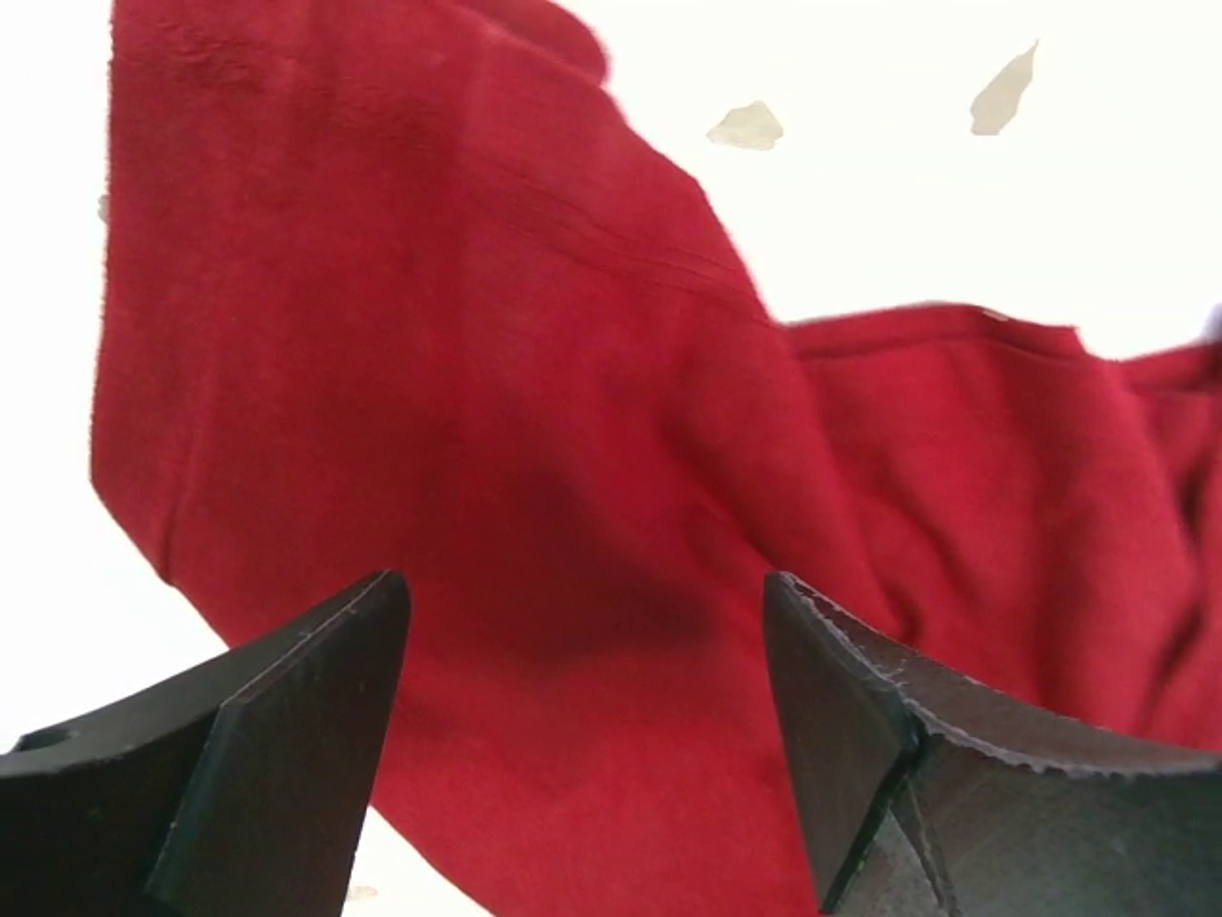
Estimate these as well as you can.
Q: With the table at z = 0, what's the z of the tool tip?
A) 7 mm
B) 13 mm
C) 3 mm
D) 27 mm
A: D
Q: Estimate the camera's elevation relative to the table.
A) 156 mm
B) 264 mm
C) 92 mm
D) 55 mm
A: A
